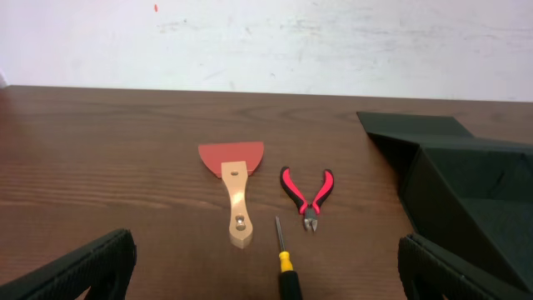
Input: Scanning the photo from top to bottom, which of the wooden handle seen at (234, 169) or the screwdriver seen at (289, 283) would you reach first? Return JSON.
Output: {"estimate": "the wooden handle"}
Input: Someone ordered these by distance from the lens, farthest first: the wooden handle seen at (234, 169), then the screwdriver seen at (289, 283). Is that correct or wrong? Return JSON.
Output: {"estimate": "correct"}
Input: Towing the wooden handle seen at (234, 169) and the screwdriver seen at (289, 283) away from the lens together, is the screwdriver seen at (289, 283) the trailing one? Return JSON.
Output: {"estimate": "yes"}
